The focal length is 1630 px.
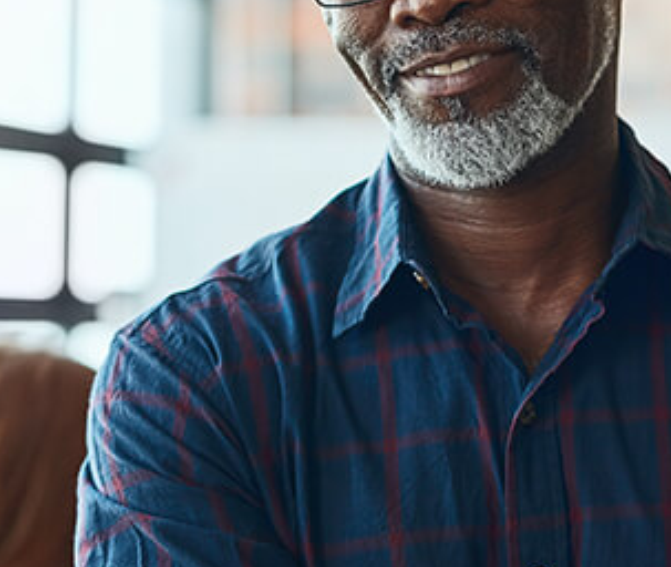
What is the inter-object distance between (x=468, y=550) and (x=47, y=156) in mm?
3520

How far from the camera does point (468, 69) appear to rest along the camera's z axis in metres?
1.19

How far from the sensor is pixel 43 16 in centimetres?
457

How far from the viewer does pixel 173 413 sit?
1.21m

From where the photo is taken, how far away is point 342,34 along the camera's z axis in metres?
1.24

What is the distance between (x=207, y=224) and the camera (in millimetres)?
4008

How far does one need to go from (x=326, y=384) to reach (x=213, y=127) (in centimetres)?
289

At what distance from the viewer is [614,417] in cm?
122

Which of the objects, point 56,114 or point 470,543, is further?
point 56,114

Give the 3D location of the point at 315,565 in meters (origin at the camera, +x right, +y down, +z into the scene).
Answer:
(-0.01, 0.21, 1.20)

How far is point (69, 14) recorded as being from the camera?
4.66 meters

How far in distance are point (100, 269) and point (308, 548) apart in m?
3.62

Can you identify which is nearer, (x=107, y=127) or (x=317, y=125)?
(x=317, y=125)

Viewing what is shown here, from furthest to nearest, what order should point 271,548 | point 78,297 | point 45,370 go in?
point 78,297, point 45,370, point 271,548

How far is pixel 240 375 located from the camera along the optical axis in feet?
4.03

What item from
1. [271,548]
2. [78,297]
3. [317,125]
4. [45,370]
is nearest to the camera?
[271,548]

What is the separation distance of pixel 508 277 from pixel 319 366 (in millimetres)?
173

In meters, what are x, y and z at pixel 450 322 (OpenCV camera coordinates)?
(0.09, 0.03, 1.26)

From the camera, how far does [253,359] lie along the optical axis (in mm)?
1235

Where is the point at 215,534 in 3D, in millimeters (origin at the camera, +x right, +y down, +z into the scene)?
(-84, 178, 1167)

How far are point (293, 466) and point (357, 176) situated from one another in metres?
2.59

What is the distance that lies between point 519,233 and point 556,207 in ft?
0.12
